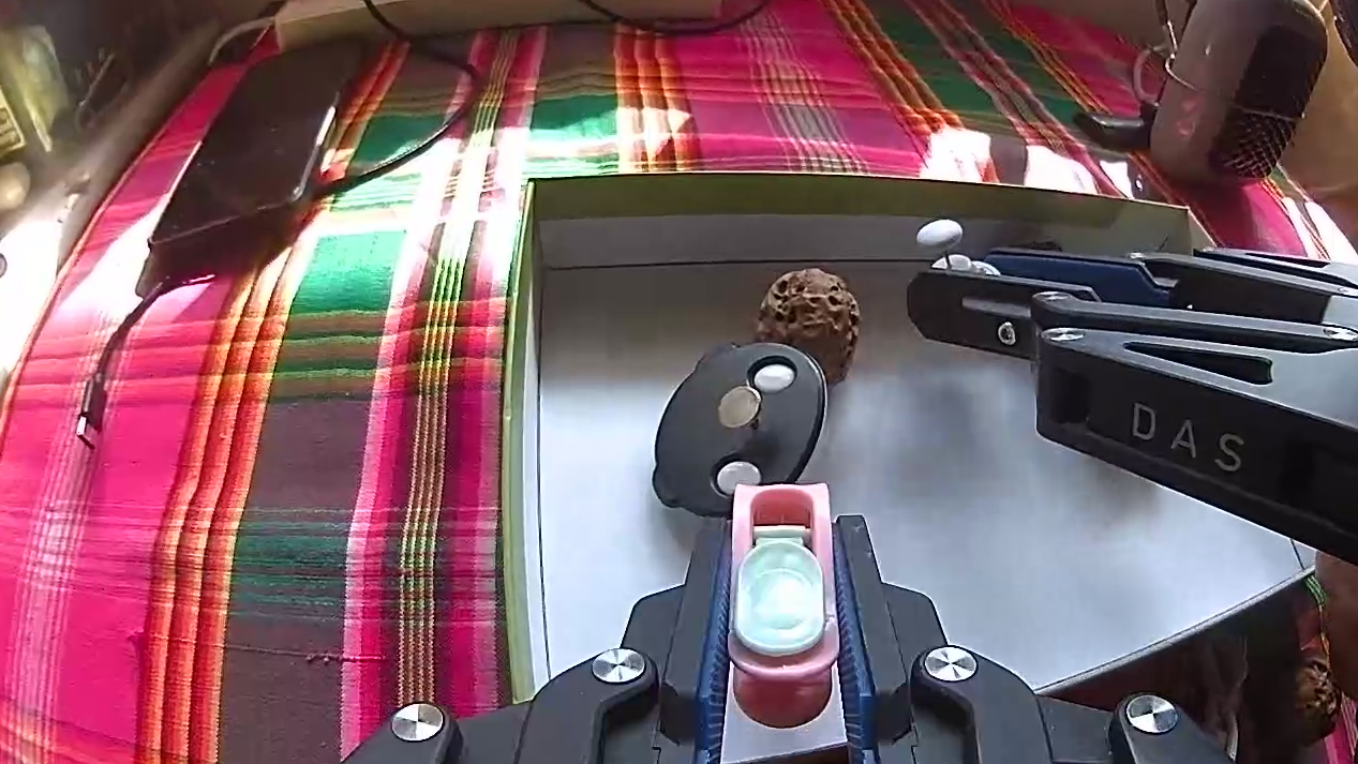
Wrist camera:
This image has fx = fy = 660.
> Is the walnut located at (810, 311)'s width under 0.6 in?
Nope
